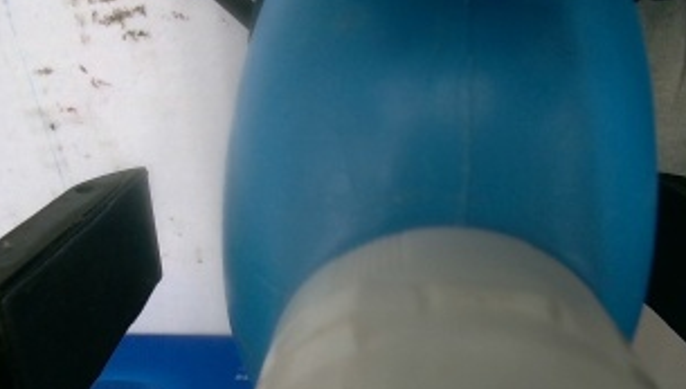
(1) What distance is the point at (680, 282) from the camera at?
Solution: 3.2 inches.
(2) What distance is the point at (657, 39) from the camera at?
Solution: 13.0 inches.
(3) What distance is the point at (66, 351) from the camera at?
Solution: 2.8 inches.
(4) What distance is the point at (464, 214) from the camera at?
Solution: 2.5 inches.
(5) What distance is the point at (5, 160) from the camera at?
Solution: 11.5 inches.
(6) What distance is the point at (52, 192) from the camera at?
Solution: 11.7 inches.
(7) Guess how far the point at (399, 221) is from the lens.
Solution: 2.5 inches.
